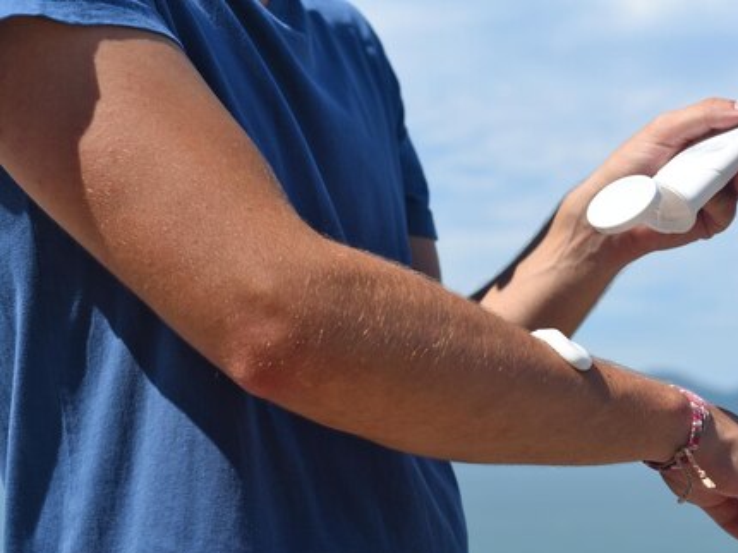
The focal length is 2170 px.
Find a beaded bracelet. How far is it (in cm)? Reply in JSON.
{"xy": [689, 447], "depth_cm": 128.8}
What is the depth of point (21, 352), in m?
1.210
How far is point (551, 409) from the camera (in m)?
1.207
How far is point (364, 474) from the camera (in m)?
1.277
